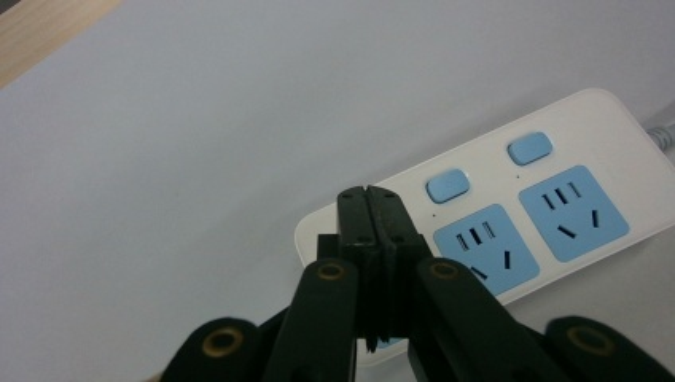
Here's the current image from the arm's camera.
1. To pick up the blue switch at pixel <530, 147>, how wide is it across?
1.2 centimetres
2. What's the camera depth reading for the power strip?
15.2 centimetres
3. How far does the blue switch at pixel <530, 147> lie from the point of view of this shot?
15.7 centimetres
